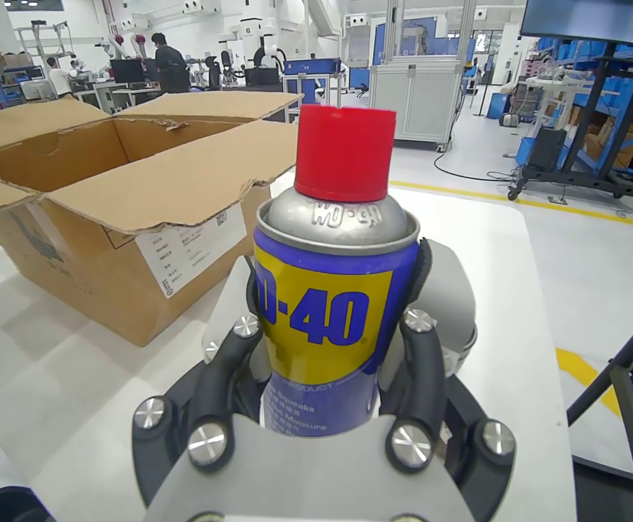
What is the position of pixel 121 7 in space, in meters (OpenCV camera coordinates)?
(-4.267, -5.522, 5.382)

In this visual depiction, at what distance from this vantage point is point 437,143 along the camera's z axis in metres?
3.39

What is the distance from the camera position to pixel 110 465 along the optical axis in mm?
181

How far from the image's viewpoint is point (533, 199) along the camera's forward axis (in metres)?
1.99

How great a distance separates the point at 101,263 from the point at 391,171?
108.43 inches

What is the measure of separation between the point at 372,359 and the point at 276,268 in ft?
0.17

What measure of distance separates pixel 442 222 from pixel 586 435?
2.716ft

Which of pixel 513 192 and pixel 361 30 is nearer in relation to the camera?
pixel 513 192

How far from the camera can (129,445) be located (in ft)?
0.63

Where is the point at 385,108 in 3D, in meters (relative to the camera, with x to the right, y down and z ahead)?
(0.812, -1.831, 3.180)

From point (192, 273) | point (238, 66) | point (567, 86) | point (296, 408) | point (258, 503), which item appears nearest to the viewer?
point (258, 503)

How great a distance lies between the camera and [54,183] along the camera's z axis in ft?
1.27

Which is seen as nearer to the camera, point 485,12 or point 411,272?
point 411,272

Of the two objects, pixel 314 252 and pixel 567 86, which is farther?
pixel 567 86

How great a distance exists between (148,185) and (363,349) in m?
0.16

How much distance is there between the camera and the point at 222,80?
4.36 metres

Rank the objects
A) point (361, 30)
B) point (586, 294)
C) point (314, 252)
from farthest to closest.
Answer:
point (361, 30)
point (586, 294)
point (314, 252)

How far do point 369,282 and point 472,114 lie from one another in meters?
6.40

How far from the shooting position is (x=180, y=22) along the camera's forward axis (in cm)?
542.9

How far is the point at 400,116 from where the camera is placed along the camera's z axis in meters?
3.15

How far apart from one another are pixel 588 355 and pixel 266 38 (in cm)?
503.1

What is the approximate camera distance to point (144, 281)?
244mm

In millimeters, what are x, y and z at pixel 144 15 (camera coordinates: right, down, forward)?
(-3727, -5291, 5418)
